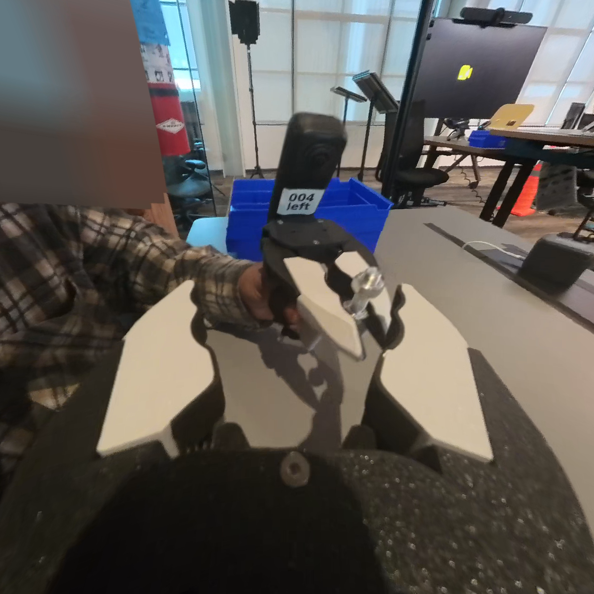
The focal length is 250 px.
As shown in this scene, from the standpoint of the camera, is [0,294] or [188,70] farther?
[188,70]

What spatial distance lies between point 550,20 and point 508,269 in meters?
6.951

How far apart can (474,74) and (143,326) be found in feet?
16.433

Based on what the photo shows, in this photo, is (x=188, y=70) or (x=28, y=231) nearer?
(x=28, y=231)

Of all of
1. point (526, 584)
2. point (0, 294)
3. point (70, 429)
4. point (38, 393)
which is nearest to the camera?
point (526, 584)

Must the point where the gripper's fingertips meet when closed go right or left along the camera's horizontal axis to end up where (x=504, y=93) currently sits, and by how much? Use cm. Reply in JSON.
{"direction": "right", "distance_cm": 291.7}

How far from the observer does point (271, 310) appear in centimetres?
20.4

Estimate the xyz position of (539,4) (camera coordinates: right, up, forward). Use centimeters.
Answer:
(387.0, 466.6, 397.9)

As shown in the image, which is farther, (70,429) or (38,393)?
(38,393)

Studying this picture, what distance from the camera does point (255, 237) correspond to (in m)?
0.432

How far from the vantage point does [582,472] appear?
0.204 meters

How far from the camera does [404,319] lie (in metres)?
0.096

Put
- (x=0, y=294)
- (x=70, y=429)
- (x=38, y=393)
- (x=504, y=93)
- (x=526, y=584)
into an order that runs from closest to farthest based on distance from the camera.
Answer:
(x=526, y=584) < (x=70, y=429) < (x=0, y=294) < (x=38, y=393) < (x=504, y=93)

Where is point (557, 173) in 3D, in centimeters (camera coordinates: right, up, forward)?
(211.5, 100.2, 202.5)

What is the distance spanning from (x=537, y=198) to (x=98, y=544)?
10.447 feet

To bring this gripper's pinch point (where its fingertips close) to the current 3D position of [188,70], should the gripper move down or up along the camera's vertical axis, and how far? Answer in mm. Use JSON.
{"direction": "up", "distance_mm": 3235}

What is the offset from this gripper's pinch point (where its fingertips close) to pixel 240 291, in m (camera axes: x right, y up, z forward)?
(-0.057, -0.004, 0.108)

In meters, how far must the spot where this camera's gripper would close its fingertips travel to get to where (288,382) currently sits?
0.160

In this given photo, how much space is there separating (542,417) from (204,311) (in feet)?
1.216

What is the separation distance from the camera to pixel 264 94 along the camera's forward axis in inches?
163.11

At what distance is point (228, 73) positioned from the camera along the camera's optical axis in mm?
3622

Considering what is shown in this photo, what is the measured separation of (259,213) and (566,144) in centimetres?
213.7

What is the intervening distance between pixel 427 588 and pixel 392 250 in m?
0.539

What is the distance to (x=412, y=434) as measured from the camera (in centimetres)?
6.2

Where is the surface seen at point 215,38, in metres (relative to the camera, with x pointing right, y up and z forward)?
(-1.112, 3.523, 3.401)

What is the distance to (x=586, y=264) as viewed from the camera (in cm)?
39.4

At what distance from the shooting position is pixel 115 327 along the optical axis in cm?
31.1
